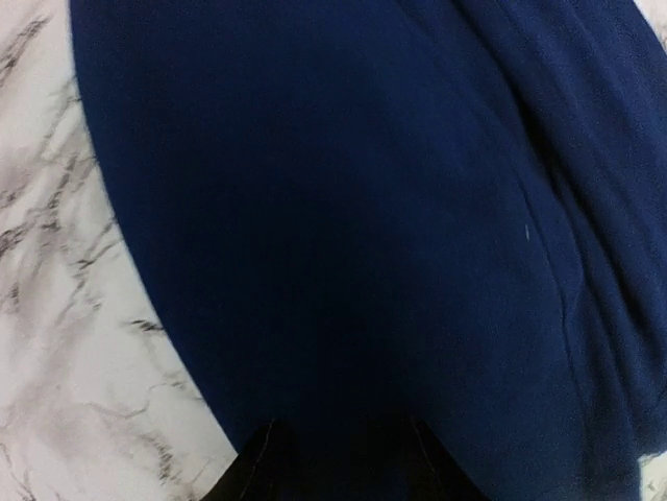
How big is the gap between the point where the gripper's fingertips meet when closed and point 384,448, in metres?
0.014

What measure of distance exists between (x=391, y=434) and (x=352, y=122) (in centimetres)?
9.1

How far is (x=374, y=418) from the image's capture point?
96 millimetres

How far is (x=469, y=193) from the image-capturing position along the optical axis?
0.094m

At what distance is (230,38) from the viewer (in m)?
0.089

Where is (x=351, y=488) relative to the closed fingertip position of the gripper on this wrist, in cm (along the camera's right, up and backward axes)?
(0.3, -2.2, -0.5)

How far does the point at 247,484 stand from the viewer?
2.45 inches

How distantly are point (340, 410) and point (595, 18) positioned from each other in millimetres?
172

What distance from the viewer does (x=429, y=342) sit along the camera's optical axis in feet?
0.312

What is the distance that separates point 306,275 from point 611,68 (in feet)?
0.443

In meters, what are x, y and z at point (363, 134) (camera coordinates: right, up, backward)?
(0.006, 0.034, -0.092)

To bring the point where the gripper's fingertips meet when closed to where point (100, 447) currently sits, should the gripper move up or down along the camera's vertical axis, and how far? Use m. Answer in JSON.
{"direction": "down", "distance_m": 0.018}

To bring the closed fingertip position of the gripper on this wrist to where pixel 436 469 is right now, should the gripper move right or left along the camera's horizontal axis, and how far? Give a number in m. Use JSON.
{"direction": "right", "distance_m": 0.020}

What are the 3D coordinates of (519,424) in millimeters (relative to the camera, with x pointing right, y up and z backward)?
(60, -55, -98)

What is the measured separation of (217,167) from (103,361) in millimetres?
75

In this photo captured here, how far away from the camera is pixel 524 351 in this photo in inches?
3.80

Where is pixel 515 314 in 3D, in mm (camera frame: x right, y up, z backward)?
(53, -17, -96)

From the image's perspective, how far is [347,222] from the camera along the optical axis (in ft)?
0.305

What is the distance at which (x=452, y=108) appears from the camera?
0.093 m

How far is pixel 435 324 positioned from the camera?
0.312 ft

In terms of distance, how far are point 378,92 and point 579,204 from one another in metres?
0.073

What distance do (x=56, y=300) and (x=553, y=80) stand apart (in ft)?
0.603
